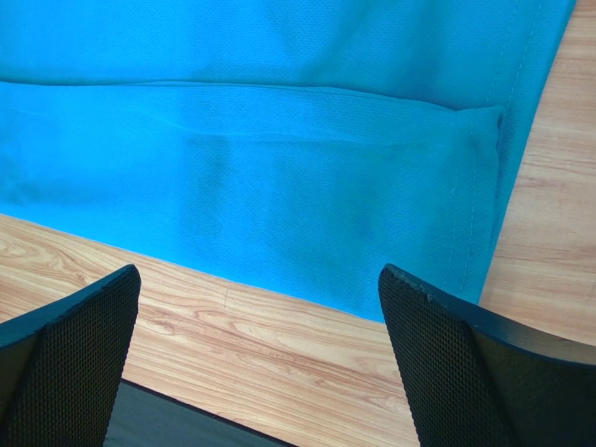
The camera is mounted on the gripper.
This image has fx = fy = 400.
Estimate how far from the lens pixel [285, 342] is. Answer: 0.234 m.
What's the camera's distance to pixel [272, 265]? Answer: 0.220 m.
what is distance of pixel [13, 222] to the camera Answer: 0.273 m.
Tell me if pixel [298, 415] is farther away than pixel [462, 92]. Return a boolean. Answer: True
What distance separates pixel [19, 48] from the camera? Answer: 0.229 m.
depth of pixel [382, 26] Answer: 0.173 m.
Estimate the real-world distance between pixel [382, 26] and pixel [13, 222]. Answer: 0.276 m.
